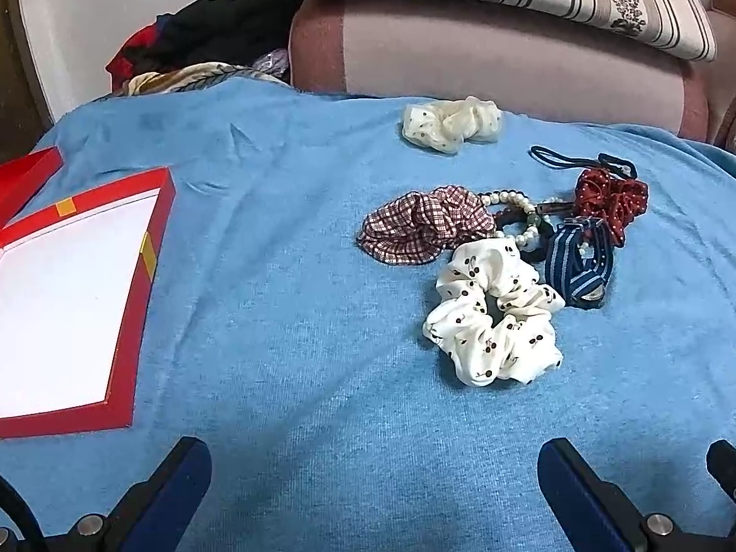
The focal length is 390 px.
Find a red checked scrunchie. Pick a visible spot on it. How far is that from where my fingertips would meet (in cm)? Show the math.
Where the fingertips would meet: at (375, 430), depth: about 13.1 cm
Red checked scrunchie: at (422, 224), depth: about 25.3 cm
Forward = object depth - fingertip depth = 25.3 - 13.1 = 12.2 cm
Right of the fingertips: about 3.2 cm
Down from the fingertips: about -10.4 cm
Straight-line distance = sqrt(forward^2 + right^2 + down^2) = sqrt(12.2^2 + 3.2^2 + (-10.4)^2) = 16.3 cm
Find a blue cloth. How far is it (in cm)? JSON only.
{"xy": [284, 317], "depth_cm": 24.3}
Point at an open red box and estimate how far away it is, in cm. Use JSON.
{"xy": [41, 310], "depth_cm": 23.5}
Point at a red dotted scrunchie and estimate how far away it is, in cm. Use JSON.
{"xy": [612, 199], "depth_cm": 27.9}
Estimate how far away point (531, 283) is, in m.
0.21
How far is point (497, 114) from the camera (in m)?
0.39
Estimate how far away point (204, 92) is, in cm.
48.0
